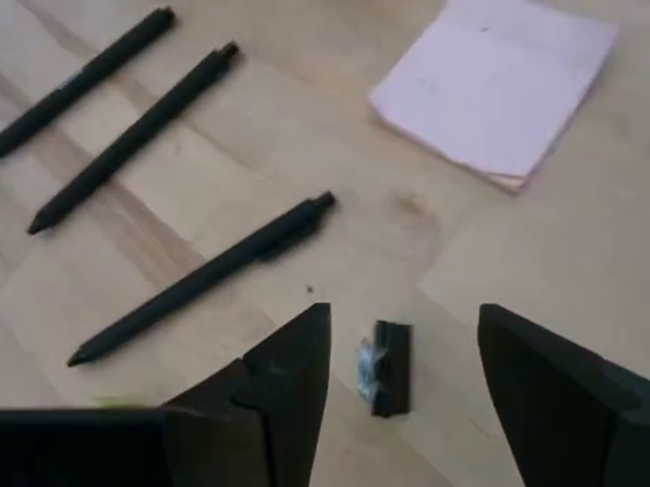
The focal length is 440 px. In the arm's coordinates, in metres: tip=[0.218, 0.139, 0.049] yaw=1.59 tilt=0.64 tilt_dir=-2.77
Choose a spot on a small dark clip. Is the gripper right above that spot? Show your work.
Small dark clip: at (389, 365)
Spot straight below the gripper: (431, 330)
Error right in the picture ≈ -0.016 m
Error up in the picture ≈ -0.014 m
Picture right, in the arm's axes = (cos(yaw), sin(yaw)) = (cos(1.59), sin(1.59)) = (-0.019, 1.000)
Picture up, in the arm's axes = (-sin(yaw), cos(yaw)) = (-1.000, -0.019)
Move = error right · picture right + error up · picture up = -0.016 · (-0.019, 1.000) + (-0.014) · (-1.000, -0.019) = (0.014, -0.016) m
New position = tip + move = (0.218, 0.139) + (0.014, -0.016) = (0.232, 0.123) m
Distance to move = √(0.014² + (-0.016)²) = 0.021 m
Lined up (within 0.02 m)? 0.021 ≥ 0.02, so no
